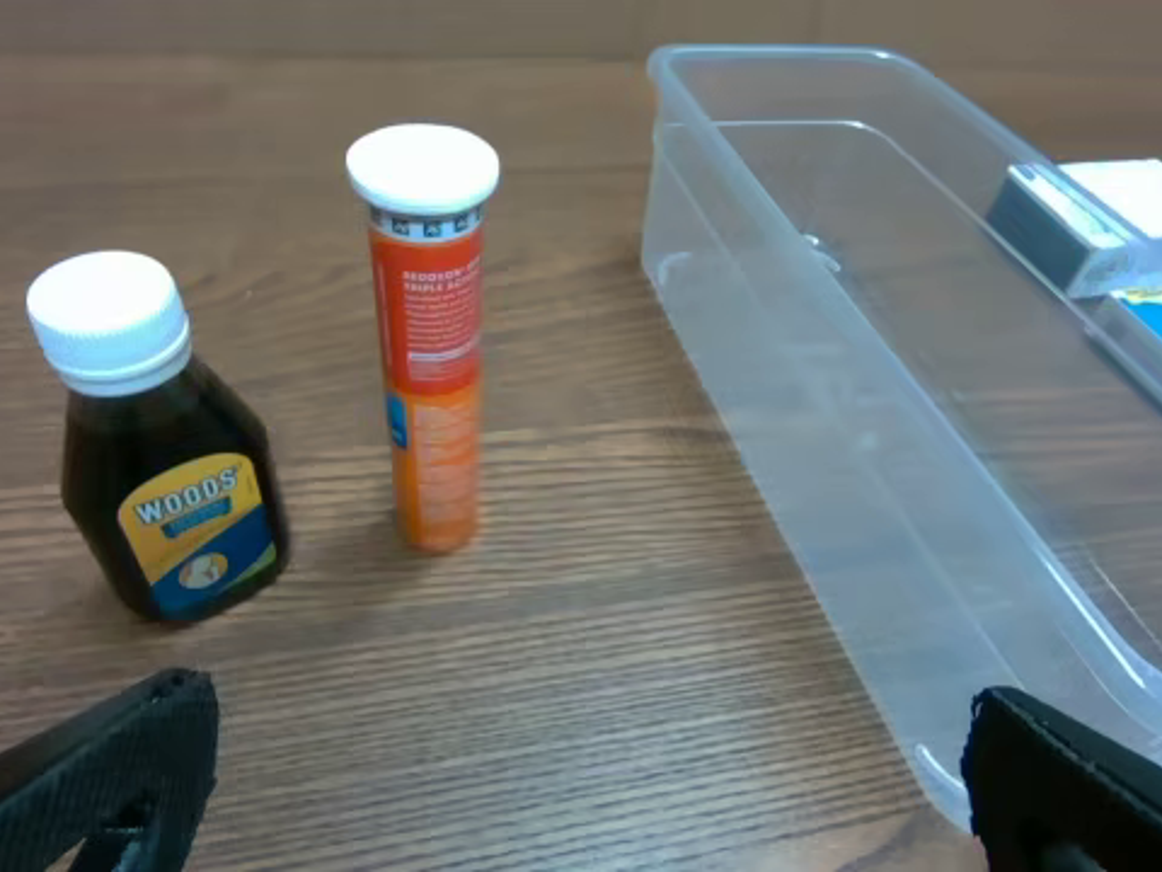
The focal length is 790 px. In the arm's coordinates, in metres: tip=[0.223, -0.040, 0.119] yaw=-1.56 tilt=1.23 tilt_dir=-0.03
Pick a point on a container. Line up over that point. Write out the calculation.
Container: at (1126, 555)
Where the gripper would land: below the image
Error right in the image ≈ 0.215 m
Error up in the image ≈ 0.132 m
Image right, in the arm's axes = (cos(yaw), sin(yaw)) = (cos(-1.56), sin(-1.56)) = (0.011, -1.000)
Image up, in the arm's axes = (-sin(yaw), cos(yaw)) = (1.000, 0.011)
Move = error right * image right + error up * image up = 0.215 * (0.011, -1.000) + 0.132 * (1.000, 0.011) = (0.134, -0.214) m
Goal = tip + move = (0.223, -0.040) + (0.134, -0.214) = (0.357, -0.254) m
Length of the move = sqrt(0.134^2 + (-0.214)^2) = 0.252 m
Lined up before the move (within 0.02 m)? 0.252 >= 0.02, so no
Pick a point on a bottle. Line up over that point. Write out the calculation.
Bottle: at (168, 488)
Where the gripper would land: below the image
Error right in the image ≈ -0.099 m
Error up in the image ≈ 0.086 m
Image right, in the arm's axes = (cos(yaw), sin(yaw)) = (cos(-1.56), sin(-1.56)) = (0.011, -1.000)
Image up, in the arm's axes = (-sin(yaw), cos(yaw)) = (1.000, 0.011)
Move = error right * image right + error up * image up = -0.099 * (0.011, -1.000) + 0.086 * (1.000, 0.011) = (0.085, 0.100) m
Goal = tip + move = (0.223, -0.040) + (0.085, 0.100) = (0.308, 0.060) m
Length of the move = sqrt(0.085^2 + 0.100^2) = 0.131 m
Lined up before the move (within 0.02 m)? 0.131 >= 0.02, so no
